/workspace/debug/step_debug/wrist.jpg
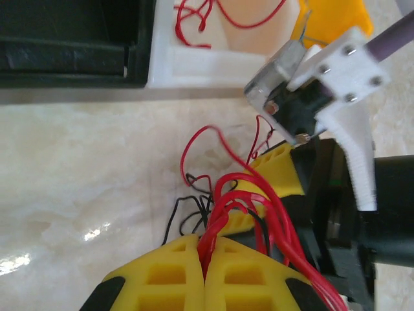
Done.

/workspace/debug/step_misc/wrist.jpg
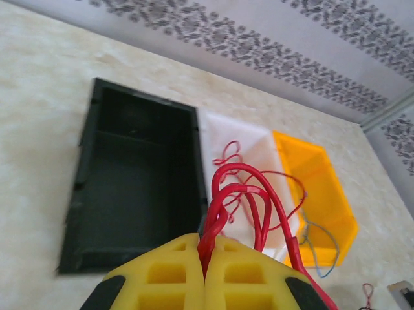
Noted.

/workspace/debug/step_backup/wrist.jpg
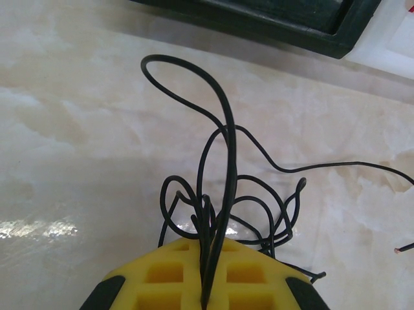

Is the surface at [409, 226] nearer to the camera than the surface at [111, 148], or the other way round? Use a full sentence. From the camera's viewpoint, the closer of the surface at [111, 148] and the surface at [409, 226] is the surface at [111, 148].
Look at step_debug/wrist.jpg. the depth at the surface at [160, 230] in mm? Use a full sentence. In camera coordinates, the surface at [160, 230] has a depth of 181 mm.
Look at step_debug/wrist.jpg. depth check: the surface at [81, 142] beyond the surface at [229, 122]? no
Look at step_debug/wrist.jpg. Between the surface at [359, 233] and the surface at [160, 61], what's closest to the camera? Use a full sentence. Between the surface at [160, 61] and the surface at [359, 233], the nearer to the camera turns out to be the surface at [359, 233].
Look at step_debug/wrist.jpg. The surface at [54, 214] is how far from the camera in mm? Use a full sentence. The range from the camera to the surface at [54, 214] is 153 mm.
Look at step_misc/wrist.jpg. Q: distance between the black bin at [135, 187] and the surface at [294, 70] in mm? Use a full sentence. In the real scene, the black bin at [135, 187] and the surface at [294, 70] are separated by 449 mm, point to point.
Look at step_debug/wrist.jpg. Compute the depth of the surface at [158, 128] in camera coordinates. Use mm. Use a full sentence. The distance between the camera and the surface at [158, 128] comes out to 202 mm.
